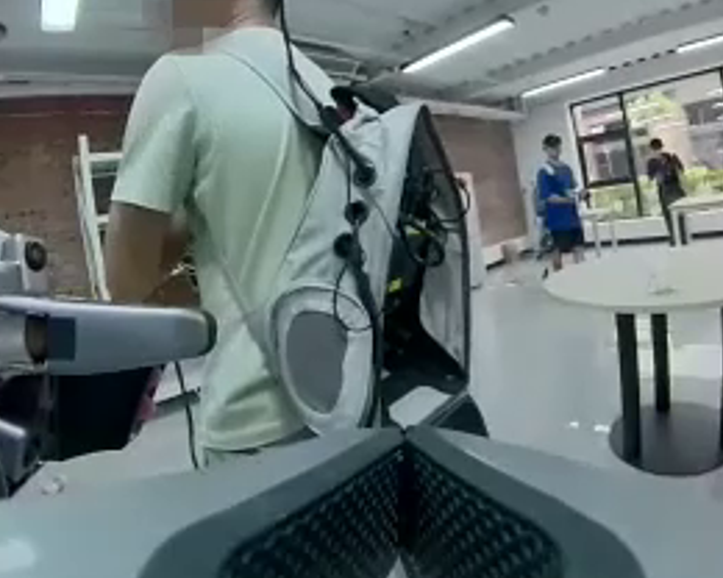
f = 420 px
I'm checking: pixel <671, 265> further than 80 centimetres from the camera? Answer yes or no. yes
